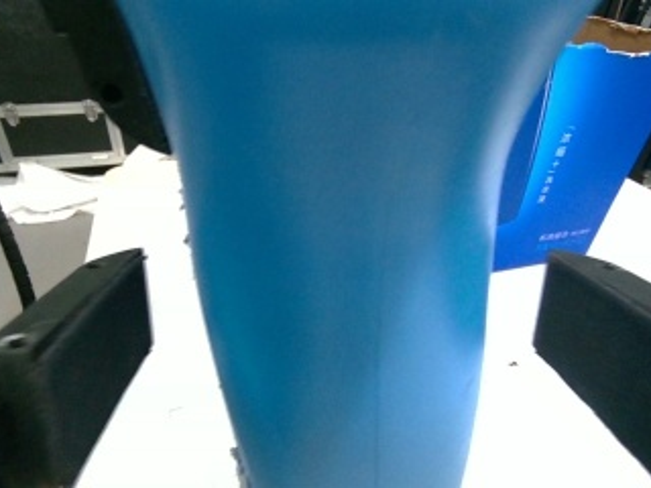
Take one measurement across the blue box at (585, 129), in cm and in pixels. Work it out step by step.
Actual span: about 18.1 cm
Edges: (512, 267), (639, 28)
Apparent span = sqrt((639 - 512)^2 + (267 - 28)^2) = 271 px
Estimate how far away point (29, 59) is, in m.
1.680
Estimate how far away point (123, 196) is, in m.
0.427
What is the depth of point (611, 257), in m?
0.357
